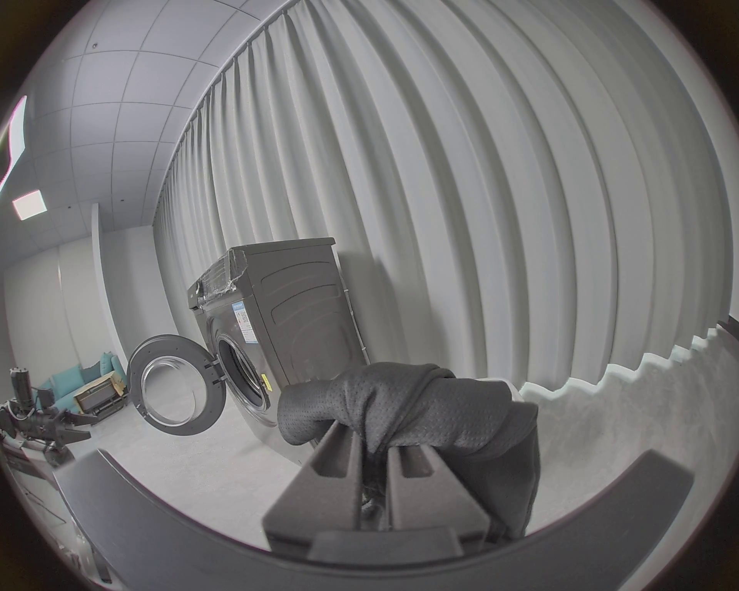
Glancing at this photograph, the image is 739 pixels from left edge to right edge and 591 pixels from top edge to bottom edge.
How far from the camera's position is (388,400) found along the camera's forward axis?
63mm

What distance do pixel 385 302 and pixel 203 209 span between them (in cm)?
181.7

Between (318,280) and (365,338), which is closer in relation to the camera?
(318,280)

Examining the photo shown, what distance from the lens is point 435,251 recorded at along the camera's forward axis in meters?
0.75

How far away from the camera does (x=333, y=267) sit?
2.402ft

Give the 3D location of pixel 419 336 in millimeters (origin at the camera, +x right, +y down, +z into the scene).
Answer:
(218, 182, 854)

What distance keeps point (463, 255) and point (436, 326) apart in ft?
1.12

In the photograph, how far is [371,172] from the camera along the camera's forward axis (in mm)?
732

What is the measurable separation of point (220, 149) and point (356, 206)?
4.519ft

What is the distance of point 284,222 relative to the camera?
3.410ft

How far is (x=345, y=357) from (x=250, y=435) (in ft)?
2.73

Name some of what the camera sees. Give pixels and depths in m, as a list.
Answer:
- black garment (415, 407): 0.063 m

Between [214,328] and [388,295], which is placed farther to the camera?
[388,295]

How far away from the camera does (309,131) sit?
77.5cm

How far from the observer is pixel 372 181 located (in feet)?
2.42

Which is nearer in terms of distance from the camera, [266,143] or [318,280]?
[318,280]

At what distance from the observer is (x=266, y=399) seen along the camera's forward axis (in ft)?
1.80

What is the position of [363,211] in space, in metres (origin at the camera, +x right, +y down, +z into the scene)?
(-0.027, -0.369, 0.838)
